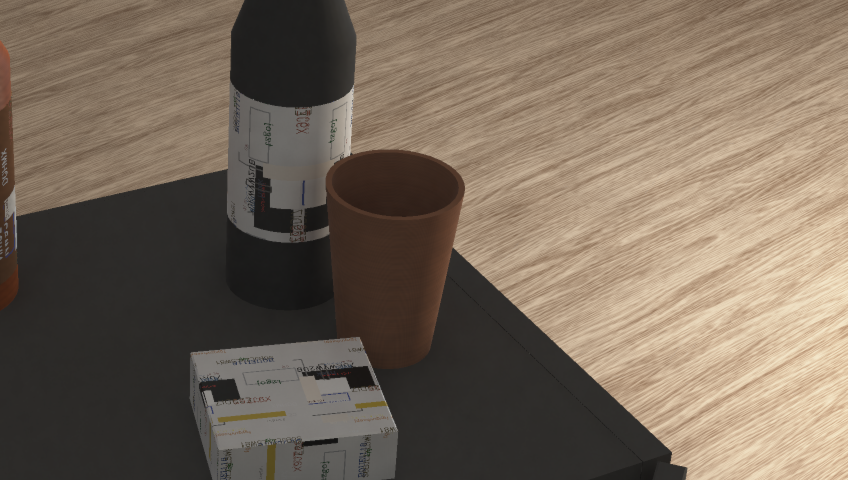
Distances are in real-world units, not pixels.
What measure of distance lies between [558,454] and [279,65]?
0.728 ft

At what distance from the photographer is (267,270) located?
104.6cm

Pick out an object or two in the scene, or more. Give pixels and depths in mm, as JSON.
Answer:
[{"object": "cup", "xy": [390, 250], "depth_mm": 975}]

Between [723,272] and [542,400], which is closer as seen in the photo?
[542,400]

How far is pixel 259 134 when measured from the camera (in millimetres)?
1008

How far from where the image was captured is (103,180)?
83.41 inches

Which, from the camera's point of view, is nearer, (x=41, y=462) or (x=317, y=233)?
(x=41, y=462)

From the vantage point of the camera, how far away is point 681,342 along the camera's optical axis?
1.94 m

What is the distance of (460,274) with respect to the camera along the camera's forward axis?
1096mm

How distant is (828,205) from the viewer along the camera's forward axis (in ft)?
7.14

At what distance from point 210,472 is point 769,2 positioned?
177.3 cm

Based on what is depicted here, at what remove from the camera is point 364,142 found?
7.290 feet

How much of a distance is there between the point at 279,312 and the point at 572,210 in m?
1.10

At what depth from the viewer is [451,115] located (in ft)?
7.50

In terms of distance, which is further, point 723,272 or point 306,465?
point 723,272

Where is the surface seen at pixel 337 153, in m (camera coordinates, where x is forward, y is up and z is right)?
(1.023, 0.042, -0.042)

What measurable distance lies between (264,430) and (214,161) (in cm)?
125.9

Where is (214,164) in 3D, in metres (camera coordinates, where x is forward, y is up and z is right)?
(2.161, 0.077, -0.214)
